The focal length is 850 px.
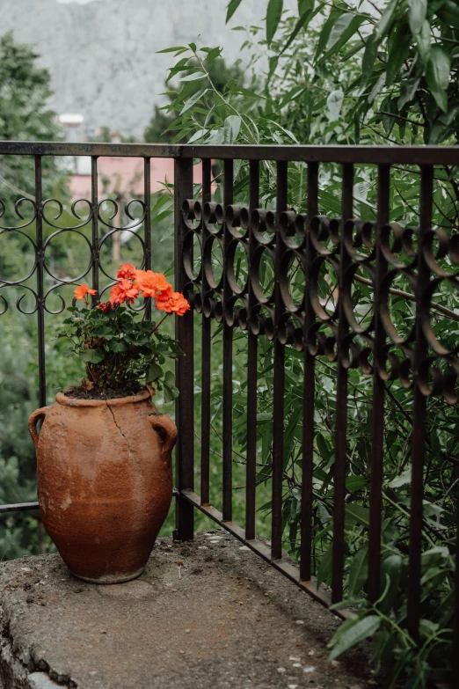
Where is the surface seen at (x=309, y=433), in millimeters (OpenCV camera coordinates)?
(188, 210, 2014)

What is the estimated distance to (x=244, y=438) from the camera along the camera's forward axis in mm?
2938

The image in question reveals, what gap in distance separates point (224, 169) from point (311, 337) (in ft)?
2.00

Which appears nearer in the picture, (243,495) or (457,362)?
(457,362)

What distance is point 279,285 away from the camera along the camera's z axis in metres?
2.09

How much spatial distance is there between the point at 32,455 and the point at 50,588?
3325mm

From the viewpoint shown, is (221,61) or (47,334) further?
(221,61)

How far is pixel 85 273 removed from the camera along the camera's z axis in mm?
2336

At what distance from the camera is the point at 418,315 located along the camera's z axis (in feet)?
5.30

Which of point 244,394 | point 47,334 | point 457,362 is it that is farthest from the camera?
point 47,334

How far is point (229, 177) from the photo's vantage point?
230 cm

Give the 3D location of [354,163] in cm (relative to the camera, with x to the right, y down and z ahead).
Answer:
(26, -37, 175)

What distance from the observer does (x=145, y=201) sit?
272 cm

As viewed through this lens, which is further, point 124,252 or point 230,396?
point 124,252

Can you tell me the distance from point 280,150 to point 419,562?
0.99m

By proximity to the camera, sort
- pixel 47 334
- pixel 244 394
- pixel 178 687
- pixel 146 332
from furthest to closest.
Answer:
1. pixel 47 334
2. pixel 244 394
3. pixel 146 332
4. pixel 178 687

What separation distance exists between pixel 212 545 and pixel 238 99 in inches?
122

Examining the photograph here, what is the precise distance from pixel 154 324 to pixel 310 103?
49.6 inches

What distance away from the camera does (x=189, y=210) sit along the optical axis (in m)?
2.57

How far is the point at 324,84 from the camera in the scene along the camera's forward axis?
12.8ft

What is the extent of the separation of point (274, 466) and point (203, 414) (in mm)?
398

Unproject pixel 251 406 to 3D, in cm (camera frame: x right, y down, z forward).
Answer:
(6, 17, 227)

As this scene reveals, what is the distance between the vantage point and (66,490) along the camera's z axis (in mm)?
2268
